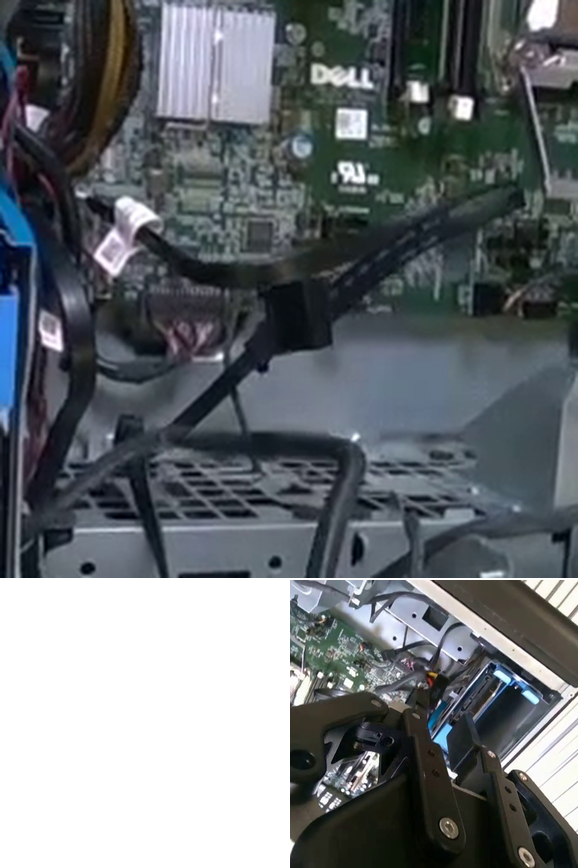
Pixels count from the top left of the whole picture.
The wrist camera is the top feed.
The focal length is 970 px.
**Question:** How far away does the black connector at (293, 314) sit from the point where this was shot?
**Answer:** 19.4cm

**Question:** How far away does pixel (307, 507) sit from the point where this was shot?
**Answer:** 32.8cm

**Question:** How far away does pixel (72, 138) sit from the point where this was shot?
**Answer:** 29.0cm

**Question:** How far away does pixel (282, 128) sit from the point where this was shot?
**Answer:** 38.1cm

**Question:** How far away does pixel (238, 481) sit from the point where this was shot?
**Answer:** 36.0cm

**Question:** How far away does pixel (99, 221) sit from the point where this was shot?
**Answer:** 29.4cm

